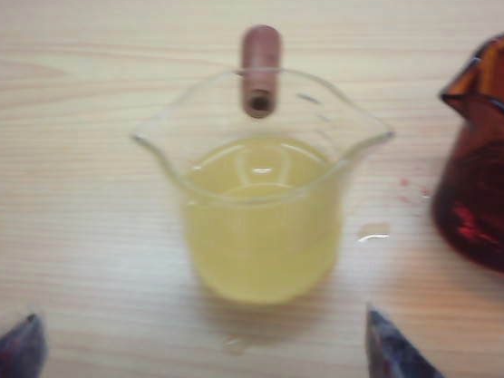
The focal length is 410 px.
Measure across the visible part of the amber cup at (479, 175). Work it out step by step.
Physical span: about 7.3 cm
Opposite edges: (479, 48), (479, 264)
Span in pixels = 264 - 48 = 216 px
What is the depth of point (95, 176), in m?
0.190
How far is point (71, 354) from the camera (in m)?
0.134
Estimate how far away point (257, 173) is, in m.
0.184
